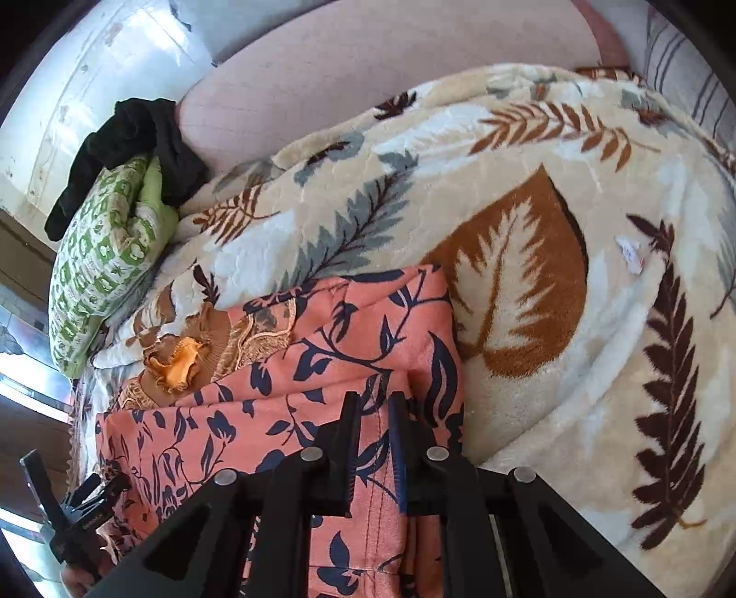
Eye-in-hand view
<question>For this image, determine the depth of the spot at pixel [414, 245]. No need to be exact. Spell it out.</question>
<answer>one hundred ninety millimetres</answer>
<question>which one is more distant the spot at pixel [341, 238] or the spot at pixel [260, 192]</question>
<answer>the spot at pixel [260, 192]</answer>
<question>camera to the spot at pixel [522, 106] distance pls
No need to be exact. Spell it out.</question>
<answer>two hundred millimetres</answer>
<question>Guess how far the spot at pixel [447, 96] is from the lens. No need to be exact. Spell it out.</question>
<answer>two hundred thirty-three millimetres</answer>
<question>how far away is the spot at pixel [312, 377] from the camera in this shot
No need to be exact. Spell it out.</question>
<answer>one hundred sixty-two millimetres</answer>
